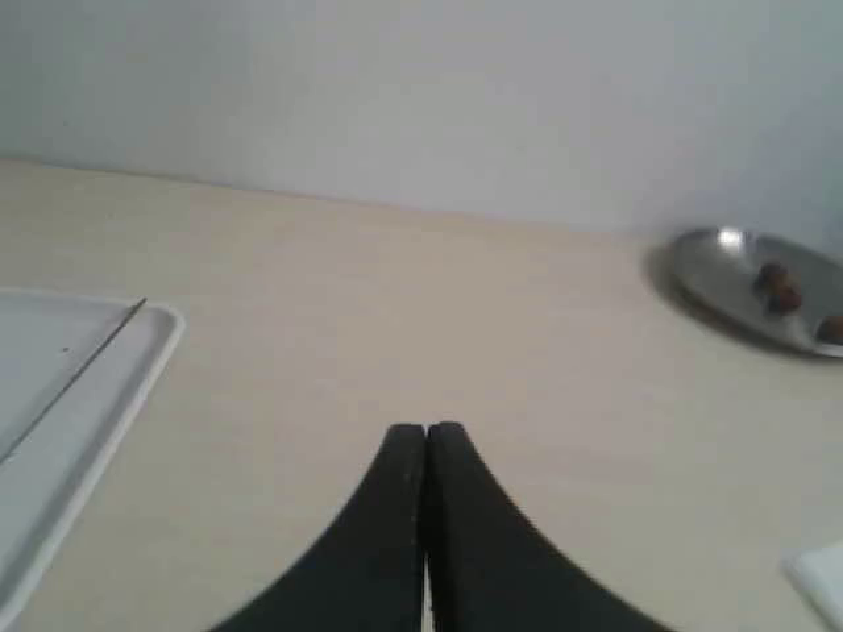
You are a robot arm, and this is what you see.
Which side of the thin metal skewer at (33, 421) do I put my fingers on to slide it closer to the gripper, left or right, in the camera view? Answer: left
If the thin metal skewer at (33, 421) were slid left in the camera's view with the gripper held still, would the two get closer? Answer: no
